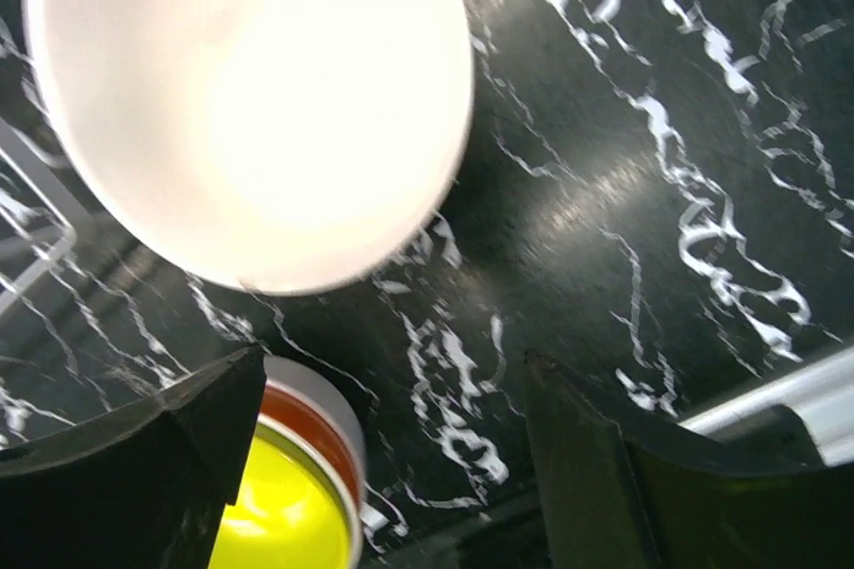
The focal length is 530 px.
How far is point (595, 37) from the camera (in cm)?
21.7
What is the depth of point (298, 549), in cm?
22.7
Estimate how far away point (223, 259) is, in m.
0.16
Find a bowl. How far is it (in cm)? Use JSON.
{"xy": [258, 117], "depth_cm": 18.6}
